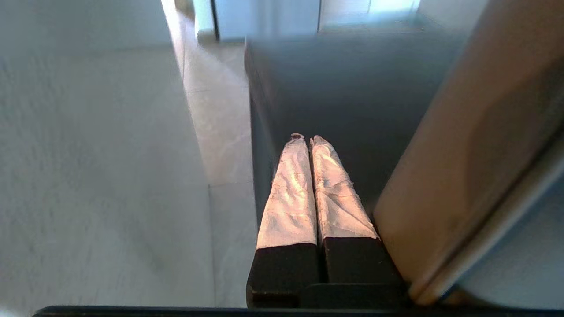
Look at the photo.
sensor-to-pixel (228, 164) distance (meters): 1.05
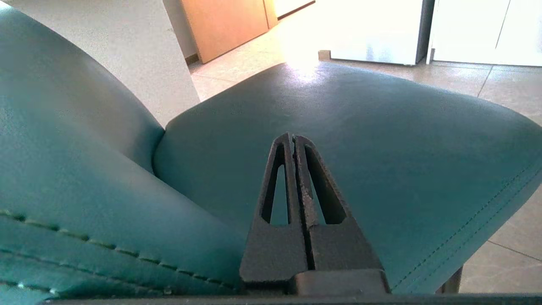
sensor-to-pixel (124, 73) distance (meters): 1.12
